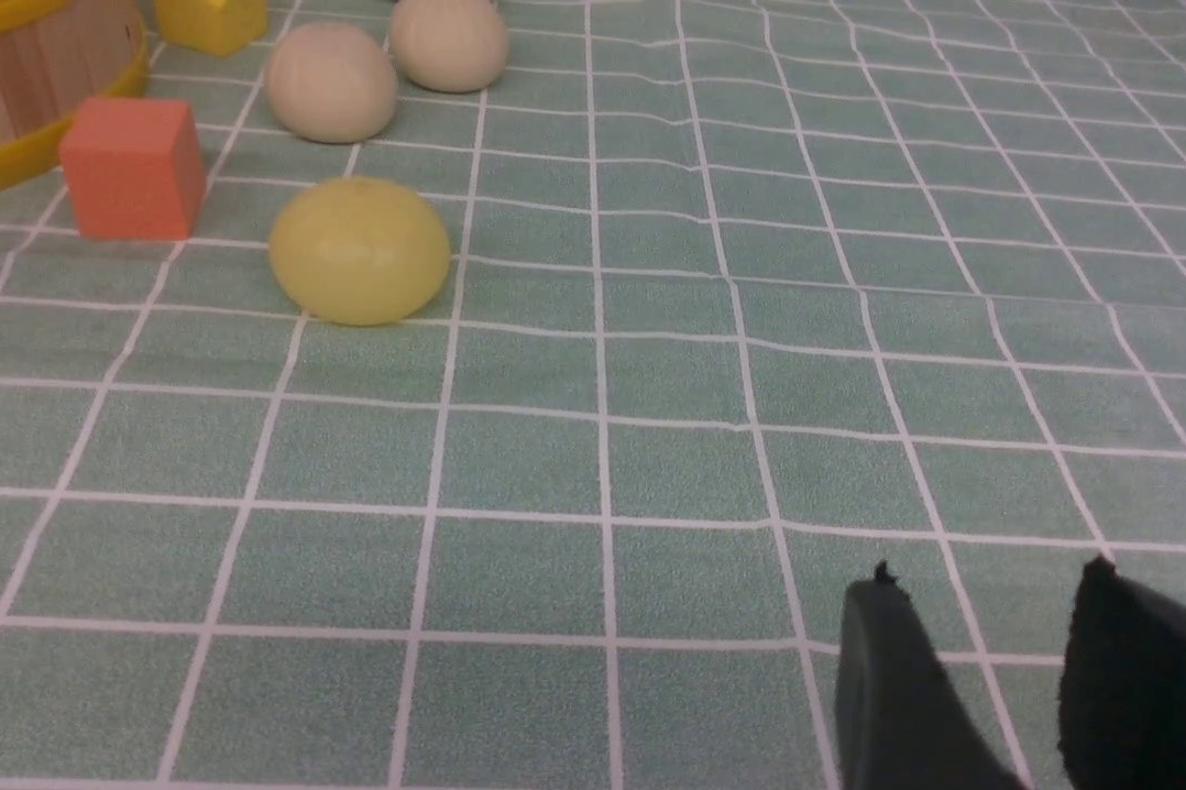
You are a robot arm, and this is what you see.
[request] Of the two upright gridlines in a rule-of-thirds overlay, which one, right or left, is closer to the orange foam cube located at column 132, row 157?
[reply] Left.
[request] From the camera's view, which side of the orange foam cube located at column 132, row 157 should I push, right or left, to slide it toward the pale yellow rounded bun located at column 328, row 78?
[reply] Left.
